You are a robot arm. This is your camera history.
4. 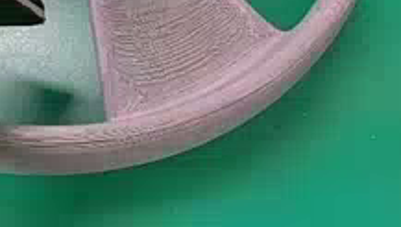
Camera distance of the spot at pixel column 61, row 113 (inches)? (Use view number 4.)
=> Close to 7.8 in.
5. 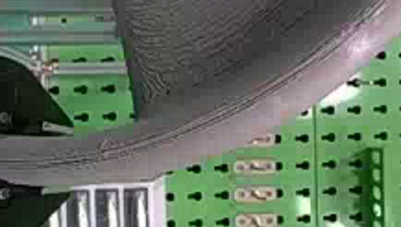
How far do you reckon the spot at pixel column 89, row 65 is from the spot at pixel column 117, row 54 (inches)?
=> 2.1 in or so.
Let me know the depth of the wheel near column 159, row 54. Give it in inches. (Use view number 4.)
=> Around 7.4 in.
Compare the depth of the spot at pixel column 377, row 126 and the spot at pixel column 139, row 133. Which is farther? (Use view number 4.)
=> The spot at pixel column 377, row 126, by depth.
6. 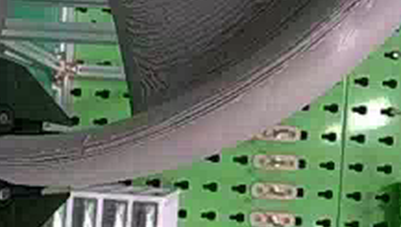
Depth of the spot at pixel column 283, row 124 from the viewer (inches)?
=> Estimated at 27.0 in.
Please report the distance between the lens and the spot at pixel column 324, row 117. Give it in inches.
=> I'd estimate 26.7 in.
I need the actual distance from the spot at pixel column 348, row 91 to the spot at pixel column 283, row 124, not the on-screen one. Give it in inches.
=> Roughly 5.0 in.
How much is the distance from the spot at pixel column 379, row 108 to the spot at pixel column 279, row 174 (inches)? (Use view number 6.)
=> Roughly 8.2 in.
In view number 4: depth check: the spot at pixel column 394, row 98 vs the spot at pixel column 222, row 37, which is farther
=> The spot at pixel column 394, row 98, by depth.
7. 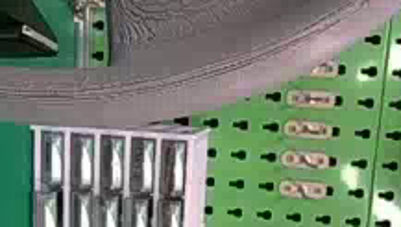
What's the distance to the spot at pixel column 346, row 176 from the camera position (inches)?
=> Estimated at 25.0 in.
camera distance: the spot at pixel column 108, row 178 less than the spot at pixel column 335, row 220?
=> yes
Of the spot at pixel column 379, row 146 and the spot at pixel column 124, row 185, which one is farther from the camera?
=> That would be the spot at pixel column 379, row 146.
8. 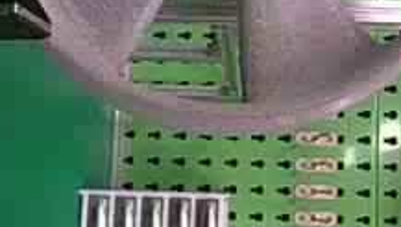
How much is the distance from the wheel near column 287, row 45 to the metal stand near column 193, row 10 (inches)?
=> Best guess: 6.0 in.
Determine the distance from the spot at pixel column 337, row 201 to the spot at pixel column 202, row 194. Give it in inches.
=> It's about 10.9 in.
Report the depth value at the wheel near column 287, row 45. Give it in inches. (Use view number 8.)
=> That's 9.4 in.
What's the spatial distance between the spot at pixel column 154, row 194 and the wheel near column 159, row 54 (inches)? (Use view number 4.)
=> Estimated: 2.6 in.
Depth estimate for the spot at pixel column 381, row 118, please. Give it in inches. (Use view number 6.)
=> It's roughly 26.4 in from the lens.
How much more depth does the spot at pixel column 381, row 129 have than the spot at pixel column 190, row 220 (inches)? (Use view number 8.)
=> 5.4 in, approximately.
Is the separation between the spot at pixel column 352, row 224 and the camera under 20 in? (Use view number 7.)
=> no
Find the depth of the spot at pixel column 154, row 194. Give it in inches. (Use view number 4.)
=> The depth is 7.5 in.
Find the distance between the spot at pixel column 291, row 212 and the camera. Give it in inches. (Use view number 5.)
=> Approximately 27.9 in.
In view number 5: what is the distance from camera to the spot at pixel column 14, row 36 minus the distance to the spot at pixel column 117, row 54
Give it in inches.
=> I'd say -9.6 in.
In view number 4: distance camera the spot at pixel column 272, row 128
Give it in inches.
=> Approximately 8.2 in.
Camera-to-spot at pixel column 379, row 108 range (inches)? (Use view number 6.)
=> About 26.5 in from the camera.
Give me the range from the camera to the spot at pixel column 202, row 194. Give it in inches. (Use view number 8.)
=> It's roughly 23.5 in from the lens.
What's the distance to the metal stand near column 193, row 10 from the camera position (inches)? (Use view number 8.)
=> 14.5 in or so.
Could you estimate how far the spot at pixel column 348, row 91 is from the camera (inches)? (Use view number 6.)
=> Maybe 26.8 in.
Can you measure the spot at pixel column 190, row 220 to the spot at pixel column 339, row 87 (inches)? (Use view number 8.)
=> That's roughly 16.6 in.
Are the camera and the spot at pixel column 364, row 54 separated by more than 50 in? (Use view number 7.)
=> no
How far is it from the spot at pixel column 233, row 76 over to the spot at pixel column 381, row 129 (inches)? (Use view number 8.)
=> 12.5 in or so.
